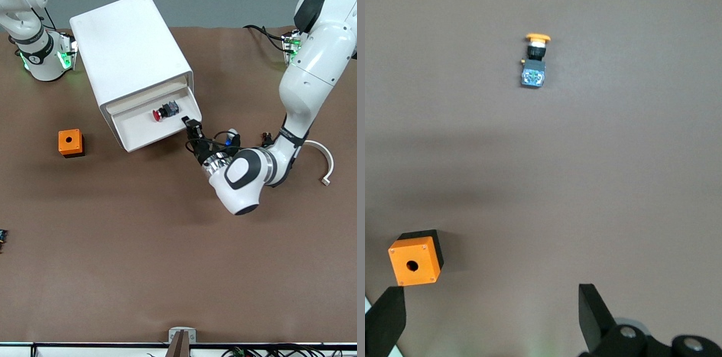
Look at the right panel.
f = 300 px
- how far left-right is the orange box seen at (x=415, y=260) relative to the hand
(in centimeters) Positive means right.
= -15.6
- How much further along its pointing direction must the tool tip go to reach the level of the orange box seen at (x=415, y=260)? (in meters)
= 0.350
